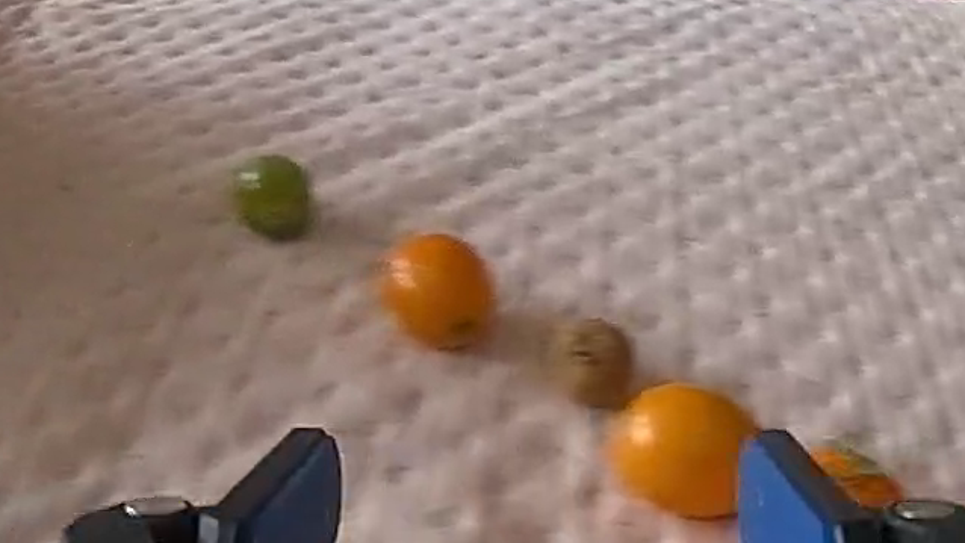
**the orange oval fruit seen at (439, 289) how wide
(in mm)**
Around 33 mm, I'd say.

**I want to know how far the orange oval fruit seen at (439, 289) is from the green lime seen at (271, 188). (in mm)**
Roughly 80 mm in a straight line.

**Which one is less deep in the scene, the green lime seen at (271, 188) or the small orange fruit seen at (675, 446)?**
The small orange fruit, I think.

